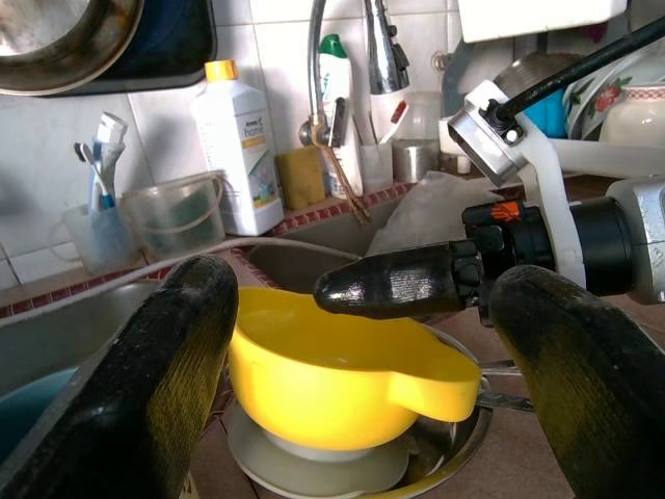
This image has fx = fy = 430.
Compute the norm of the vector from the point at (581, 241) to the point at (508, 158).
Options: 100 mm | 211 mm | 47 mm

47 mm

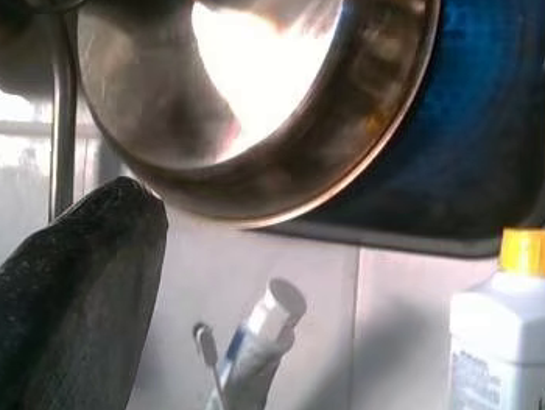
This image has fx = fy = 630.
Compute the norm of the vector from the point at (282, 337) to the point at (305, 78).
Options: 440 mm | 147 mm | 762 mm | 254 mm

147 mm

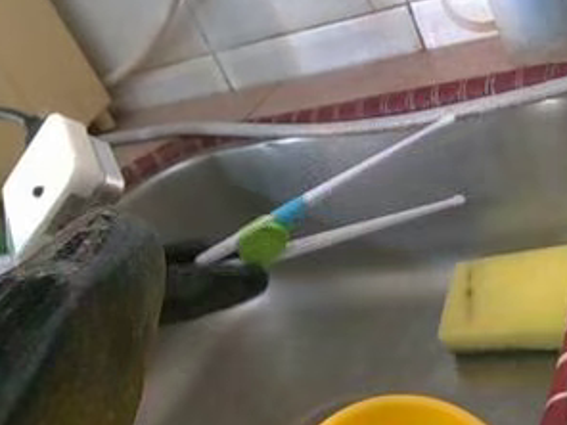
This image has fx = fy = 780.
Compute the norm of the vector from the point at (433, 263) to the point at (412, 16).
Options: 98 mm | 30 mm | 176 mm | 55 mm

176 mm

